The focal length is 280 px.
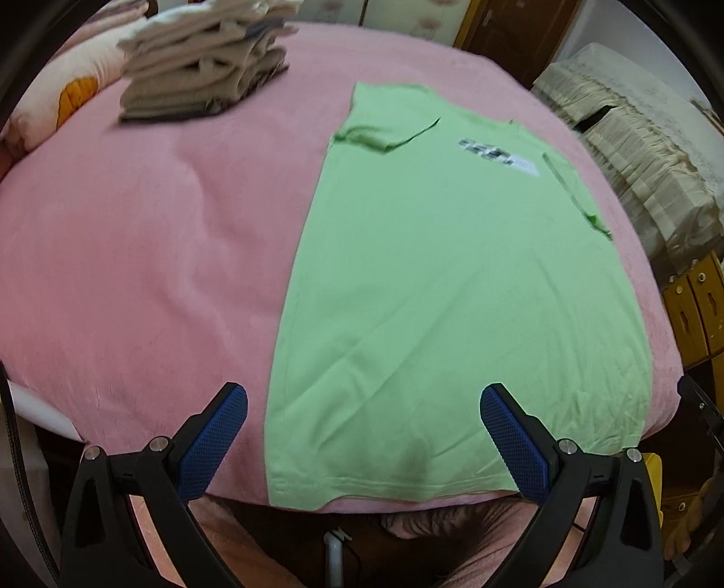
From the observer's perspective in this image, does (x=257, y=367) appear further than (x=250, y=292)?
No

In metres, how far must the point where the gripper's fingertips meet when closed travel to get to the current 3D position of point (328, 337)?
0.047

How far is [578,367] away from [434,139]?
1.044 feet

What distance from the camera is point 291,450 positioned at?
0.143 metres

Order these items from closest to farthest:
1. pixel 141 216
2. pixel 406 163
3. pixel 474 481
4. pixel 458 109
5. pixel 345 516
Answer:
pixel 474 481
pixel 141 216
pixel 406 163
pixel 458 109
pixel 345 516

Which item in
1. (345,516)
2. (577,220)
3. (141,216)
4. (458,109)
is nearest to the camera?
(141,216)

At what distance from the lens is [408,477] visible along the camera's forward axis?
0.508 feet

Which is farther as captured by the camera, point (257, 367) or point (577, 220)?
point (577, 220)

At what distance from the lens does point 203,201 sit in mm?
209

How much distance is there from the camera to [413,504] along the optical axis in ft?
0.529

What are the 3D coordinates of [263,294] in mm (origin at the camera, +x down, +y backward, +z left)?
(-8, -179, 66)

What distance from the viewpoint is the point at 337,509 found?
0.487ft

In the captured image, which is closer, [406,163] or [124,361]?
[124,361]

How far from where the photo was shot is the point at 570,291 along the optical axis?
0.235 metres

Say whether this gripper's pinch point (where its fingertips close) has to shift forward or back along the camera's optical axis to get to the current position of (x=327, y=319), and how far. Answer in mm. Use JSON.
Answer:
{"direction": "forward", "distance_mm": 44}

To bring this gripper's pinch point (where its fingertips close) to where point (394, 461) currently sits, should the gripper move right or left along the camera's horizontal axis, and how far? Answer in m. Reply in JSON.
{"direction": "right", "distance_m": 0.021}

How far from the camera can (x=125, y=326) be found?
5.83 inches

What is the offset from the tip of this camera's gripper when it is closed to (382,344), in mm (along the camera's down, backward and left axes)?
(-11, -43, -14)

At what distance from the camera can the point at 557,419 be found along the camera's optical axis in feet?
0.589

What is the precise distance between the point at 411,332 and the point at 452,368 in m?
0.037

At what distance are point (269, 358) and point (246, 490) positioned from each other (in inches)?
3.44

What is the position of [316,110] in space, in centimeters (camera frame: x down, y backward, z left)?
(-26.3, -30.1, 6.0)

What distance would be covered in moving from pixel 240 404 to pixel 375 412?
0.269 feet

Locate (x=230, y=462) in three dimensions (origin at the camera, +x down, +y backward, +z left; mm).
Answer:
(94, -136, 79)

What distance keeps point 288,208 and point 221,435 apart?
183 millimetres

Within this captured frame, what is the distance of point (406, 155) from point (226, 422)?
0.983ft

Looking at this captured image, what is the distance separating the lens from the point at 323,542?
461 mm
